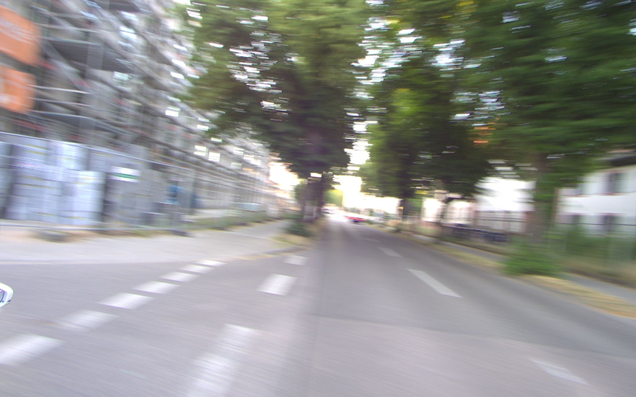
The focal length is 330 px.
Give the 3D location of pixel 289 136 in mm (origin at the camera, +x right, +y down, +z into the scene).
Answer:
(-1556, -3575, 17097)

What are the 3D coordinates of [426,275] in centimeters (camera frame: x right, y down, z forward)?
(309, 189, 941)

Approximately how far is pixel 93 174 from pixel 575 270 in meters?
19.7

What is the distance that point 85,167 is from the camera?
485 inches

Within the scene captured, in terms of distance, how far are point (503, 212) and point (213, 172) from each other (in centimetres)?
3349

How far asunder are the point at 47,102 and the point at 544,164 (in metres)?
20.5

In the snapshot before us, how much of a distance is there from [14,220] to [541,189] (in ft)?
58.4

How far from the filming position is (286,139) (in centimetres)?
1472

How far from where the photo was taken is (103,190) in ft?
39.6

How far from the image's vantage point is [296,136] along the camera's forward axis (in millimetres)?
14525

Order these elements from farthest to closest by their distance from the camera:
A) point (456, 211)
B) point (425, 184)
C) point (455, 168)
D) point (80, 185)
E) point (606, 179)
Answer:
point (456, 211) → point (425, 184) → point (606, 179) → point (455, 168) → point (80, 185)

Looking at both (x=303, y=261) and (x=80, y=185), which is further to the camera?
(x=80, y=185)

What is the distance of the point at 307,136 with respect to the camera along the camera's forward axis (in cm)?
1631

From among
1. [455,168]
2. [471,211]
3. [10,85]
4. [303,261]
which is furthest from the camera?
[471,211]

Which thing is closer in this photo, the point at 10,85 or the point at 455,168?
the point at 10,85

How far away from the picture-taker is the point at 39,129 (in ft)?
44.6

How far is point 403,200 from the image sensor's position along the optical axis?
109 feet

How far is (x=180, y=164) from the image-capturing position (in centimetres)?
2986

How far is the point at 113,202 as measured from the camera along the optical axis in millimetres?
12465

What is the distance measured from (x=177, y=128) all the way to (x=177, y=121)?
2.81 metres

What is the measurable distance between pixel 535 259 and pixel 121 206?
595 inches

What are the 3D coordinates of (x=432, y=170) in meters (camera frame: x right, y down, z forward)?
(7.50, -2.37, 21.67)

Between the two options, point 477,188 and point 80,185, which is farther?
point 477,188
